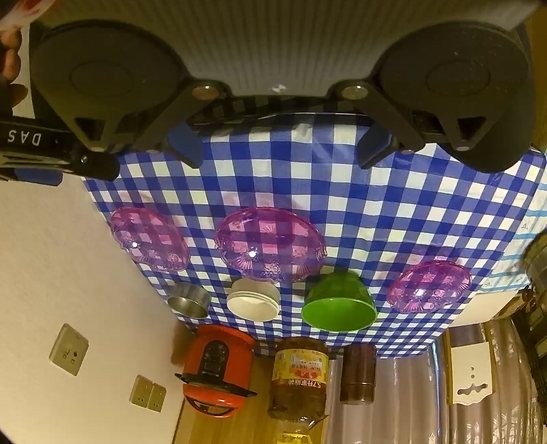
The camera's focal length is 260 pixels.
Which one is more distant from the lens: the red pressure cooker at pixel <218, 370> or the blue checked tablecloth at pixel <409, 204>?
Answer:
the red pressure cooker
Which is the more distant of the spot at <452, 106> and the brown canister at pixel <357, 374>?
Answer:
the brown canister at pixel <357, 374>
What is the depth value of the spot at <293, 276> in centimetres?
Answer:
48.6 centimetres
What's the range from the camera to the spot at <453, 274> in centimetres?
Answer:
43.7 centimetres
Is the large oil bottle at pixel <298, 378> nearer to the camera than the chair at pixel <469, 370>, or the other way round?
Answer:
the large oil bottle
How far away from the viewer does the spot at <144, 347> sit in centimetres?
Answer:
59.3 centimetres
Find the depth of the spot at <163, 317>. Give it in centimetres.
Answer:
70.5 centimetres
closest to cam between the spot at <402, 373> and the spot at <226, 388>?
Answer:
the spot at <226, 388>
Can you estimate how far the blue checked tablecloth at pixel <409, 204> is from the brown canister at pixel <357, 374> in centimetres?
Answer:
57.5 centimetres
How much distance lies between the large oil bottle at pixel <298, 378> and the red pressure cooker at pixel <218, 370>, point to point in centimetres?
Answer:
22.7 centimetres
